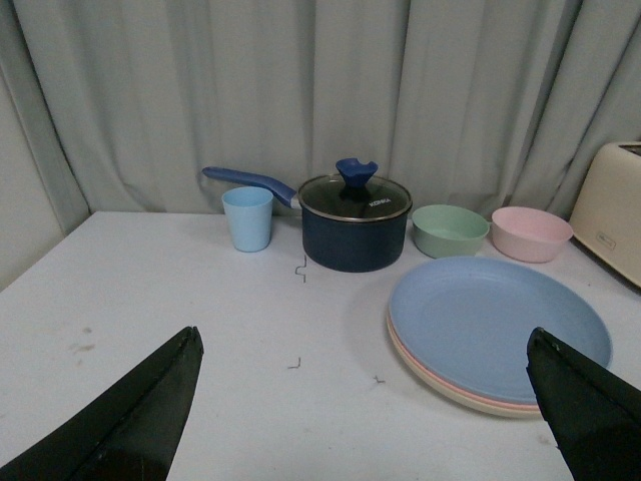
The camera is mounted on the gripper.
Projected onto the approach axis, the distance from the fingertips to the blue plate near (498, 323) comes to 28.9 cm.
Measured sideways from the fingers, the position of the blue plate near (498, 323) is 20.5 cm to the right.
